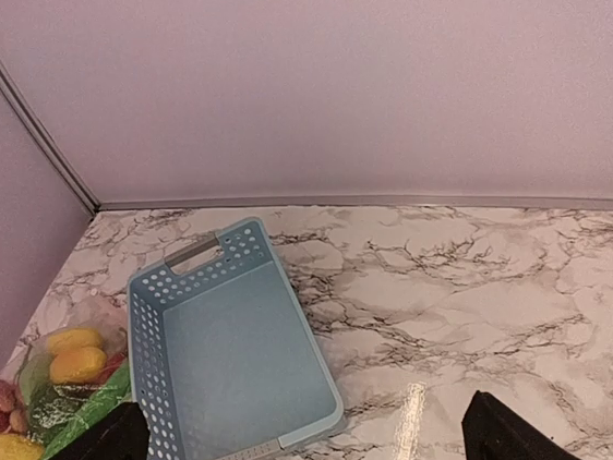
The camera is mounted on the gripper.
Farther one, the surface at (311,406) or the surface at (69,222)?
the surface at (69,222)
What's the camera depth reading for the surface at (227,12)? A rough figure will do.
428 mm
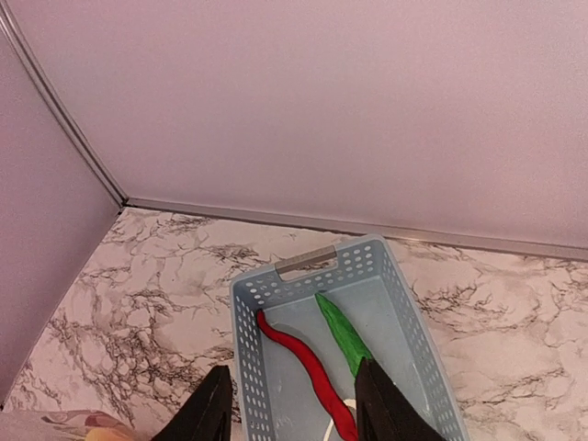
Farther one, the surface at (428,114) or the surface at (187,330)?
the surface at (187,330)
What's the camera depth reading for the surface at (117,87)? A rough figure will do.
500 mm
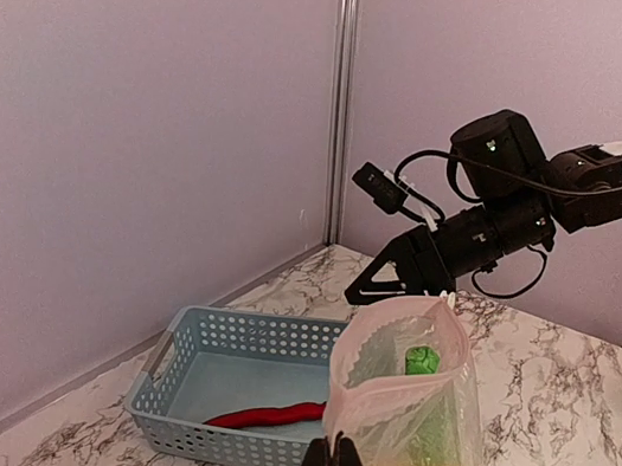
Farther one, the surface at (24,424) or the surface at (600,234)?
the surface at (600,234)
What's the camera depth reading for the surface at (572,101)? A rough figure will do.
576 mm
